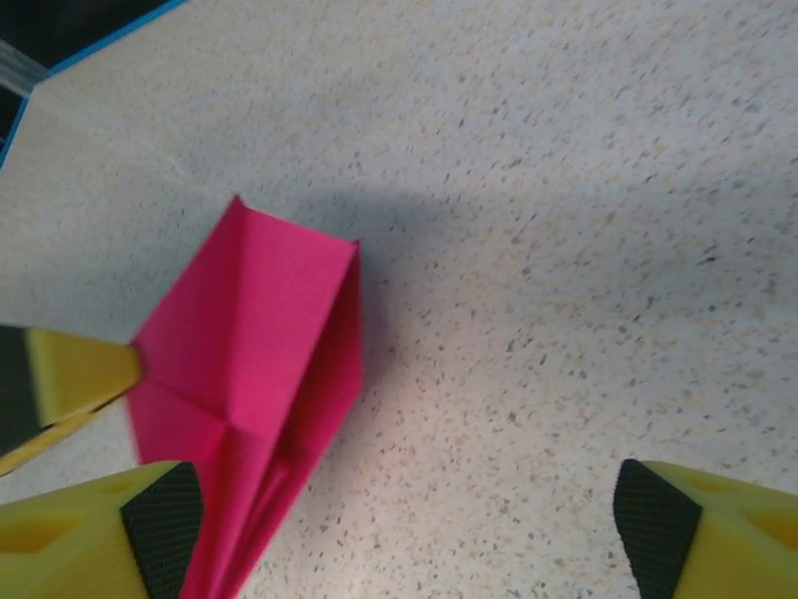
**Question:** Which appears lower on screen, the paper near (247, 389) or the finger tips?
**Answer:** the finger tips

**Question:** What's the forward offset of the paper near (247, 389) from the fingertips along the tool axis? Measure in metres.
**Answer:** 0.100 metres

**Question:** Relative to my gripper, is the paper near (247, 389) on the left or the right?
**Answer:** left

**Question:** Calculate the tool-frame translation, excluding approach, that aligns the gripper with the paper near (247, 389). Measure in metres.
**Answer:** 0.067 metres left, 0.051 metres down

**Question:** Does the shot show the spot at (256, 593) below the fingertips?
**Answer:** yes

